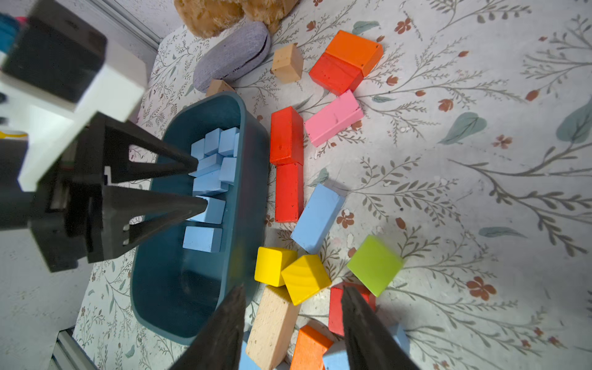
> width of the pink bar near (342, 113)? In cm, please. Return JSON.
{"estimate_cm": 3.1}
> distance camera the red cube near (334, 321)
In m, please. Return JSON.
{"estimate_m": 0.160}
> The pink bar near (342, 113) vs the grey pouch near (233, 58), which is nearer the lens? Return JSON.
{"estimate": "pink bar"}
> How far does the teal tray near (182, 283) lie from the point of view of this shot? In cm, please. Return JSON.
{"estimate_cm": 28.4}
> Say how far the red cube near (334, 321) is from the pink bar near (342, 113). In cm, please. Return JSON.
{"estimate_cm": 17.8}
